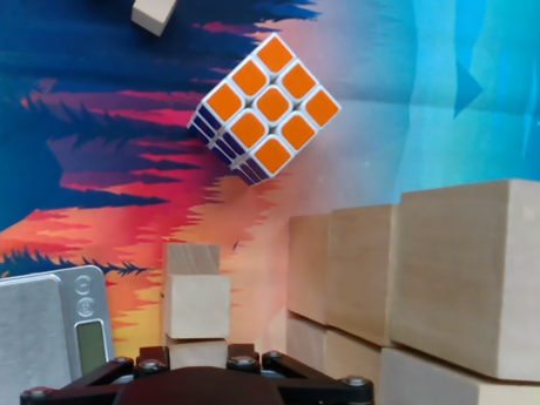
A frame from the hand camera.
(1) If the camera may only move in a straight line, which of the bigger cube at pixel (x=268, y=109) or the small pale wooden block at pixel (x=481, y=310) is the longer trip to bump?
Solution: the bigger cube
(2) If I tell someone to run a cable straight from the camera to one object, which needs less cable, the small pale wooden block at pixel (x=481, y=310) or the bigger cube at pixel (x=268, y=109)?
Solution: the small pale wooden block
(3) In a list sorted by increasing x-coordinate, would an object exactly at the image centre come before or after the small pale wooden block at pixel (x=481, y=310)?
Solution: before
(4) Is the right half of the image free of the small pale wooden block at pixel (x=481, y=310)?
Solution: no
